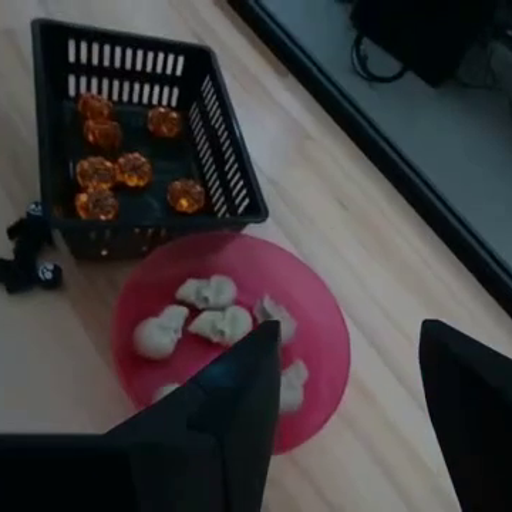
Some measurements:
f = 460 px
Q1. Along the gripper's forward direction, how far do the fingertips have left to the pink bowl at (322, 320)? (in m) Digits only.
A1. 0.137

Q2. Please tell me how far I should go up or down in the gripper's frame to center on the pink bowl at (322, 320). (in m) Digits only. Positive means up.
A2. -0.068

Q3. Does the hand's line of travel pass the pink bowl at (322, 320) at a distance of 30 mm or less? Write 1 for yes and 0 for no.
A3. 0

